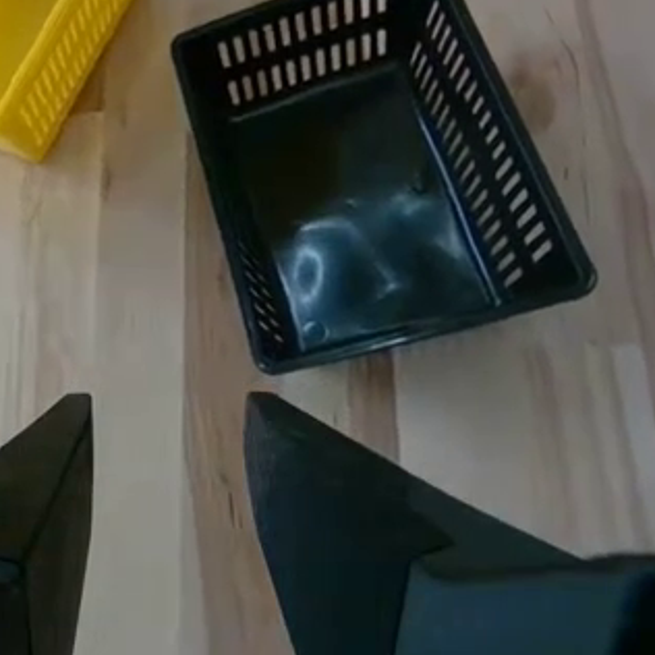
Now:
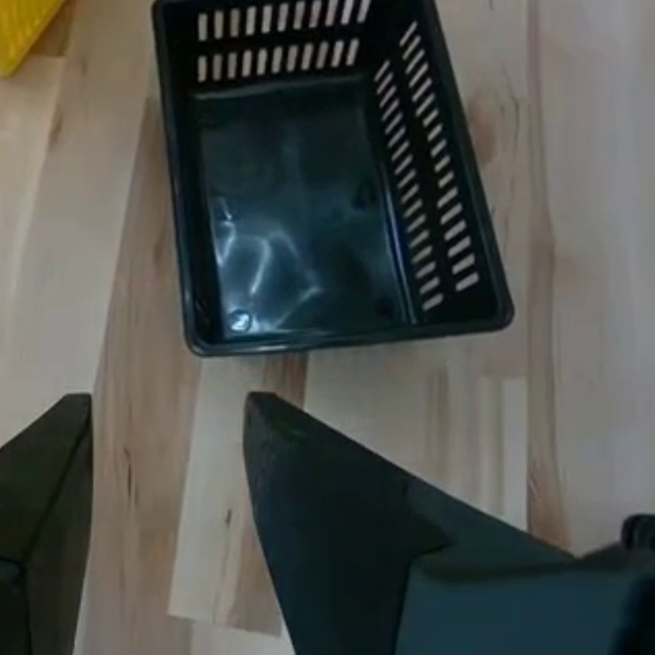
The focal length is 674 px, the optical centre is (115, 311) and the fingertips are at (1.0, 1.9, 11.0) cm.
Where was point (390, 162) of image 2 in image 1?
[442, 143]
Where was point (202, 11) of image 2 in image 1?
[219, 40]
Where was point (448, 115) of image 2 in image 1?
[486, 85]
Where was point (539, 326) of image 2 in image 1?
[644, 281]
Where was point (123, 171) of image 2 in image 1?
[177, 206]
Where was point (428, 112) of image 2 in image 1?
[467, 87]
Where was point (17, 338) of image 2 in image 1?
[102, 387]
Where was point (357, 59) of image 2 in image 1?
[388, 47]
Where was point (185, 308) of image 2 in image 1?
[248, 330]
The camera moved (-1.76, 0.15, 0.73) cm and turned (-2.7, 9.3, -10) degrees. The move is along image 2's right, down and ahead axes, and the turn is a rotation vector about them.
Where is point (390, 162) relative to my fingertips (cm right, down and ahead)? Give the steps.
In image 1: (442, 143)
Lens distortion: small
Corrected for the turn = (442, 143) rotated by (2.7, -9.3, 10) degrees = (344, 168)
Parallax in x = 344 - 390 = -46 px
Pixels from centre = 344 - 115 = 229 px
Depth = (focal length · move right - pixels from centre · move ahead) / parallax = (674 · (-1.76) - 229 · 0.73) / (-46) = (-1186.24 - 167.17) / (-46) = -1353.41 / (-46) = 29.4 cm
Right of the camera = (x - centre x) · depth / focal length = (390 - 115) · 29.4 / 674 = 12.0 cm
Down from the camera = (y - centre y) · depth / focal length = (162 - 311) · 29.4 / 674 = -6.5 cm
From the fingertips = (right, down, depth) - fingertips = (12.0, -6.5, 29.4) - (1.0, 1.9, 11.0) = (11.0, -8.4, 18.4) cm
Between the fingers? no
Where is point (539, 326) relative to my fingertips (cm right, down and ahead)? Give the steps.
In image 1: (644, 281)
Lens distortion: small
Corrected for the turn = (644, 281) rotated by (2.7, -9.3, 10) degrees = (487, 328)
Parallax in x = 487 - 539 = -52 px
Pixels from centre = 487 - 115 = 372 px
Depth = (focal length · move right - pixels from centre · move ahead) / parallax = (674 · (-1.76) - 372 · 0.73) / (-52) = (-1186.24 - 271.56) / (-52) = -1457.8 / (-52) = 28.0 cm
Right of the camera ≈ 17.8 cm
Down from the camera ≈ 0.6 cm
From the fingertips = (right, down, depth) - fingertips = (17.8, 0.6, 28.0) - (1.0, 1.9, 11.0) = (16.8, -1.3, 17.0) cm
Between the fingers? no
